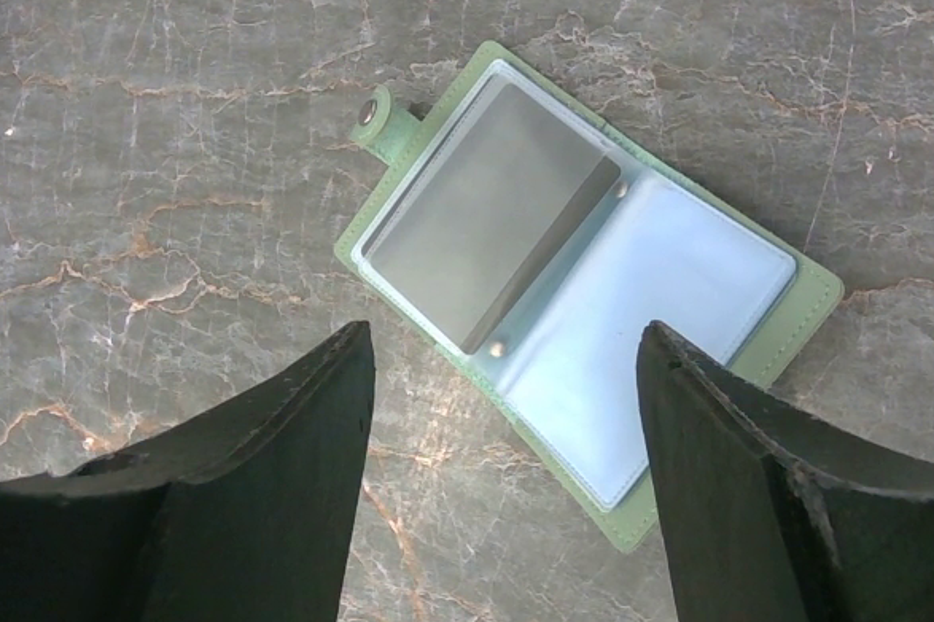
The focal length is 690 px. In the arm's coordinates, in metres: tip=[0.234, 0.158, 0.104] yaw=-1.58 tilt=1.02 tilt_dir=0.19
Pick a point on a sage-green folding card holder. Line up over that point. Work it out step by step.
Sage-green folding card holder: at (400, 139)
Going straight down, the gripper lands at: (585, 332)
Gap right in the image ≈ -0.074 m
Gap up in the image ≈ 0.073 m
Image right, in the arm's axes = (cos(yaw), sin(yaw)) = (cos(-1.58), sin(-1.58)) = (-0.009, -1.000)
Image up, in the arm's axes = (-sin(yaw), cos(yaw)) = (1.000, -0.009)
Move = gap right × image right + gap up × image up = -0.074 × (-0.009, -1.000) + 0.073 × (1.000, -0.009) = (0.074, 0.073) m
New position = tip + move = (0.234, 0.158) + (0.074, 0.073) = (0.308, 0.231) m
Length of the move = √(0.074² + 0.073²) = 0.104 m
Lined up before the move (within 0.02 m)? 0.104 ≥ 0.02, so no
